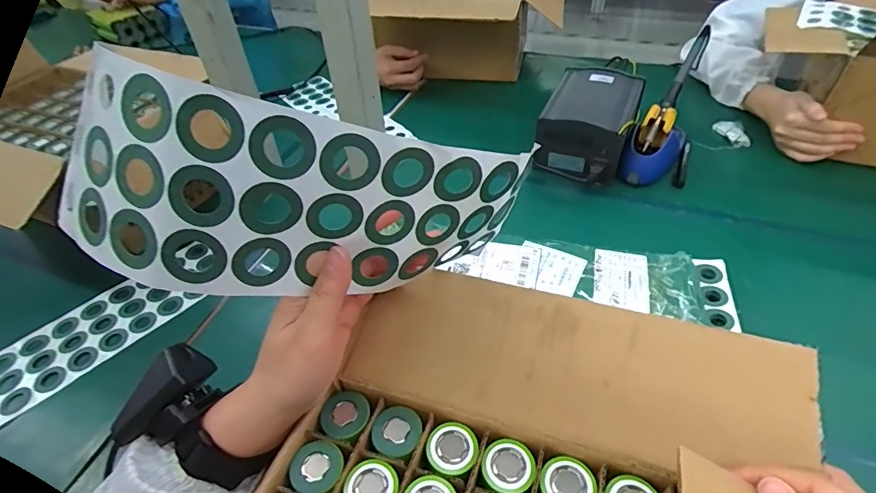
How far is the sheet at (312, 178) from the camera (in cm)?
27.4
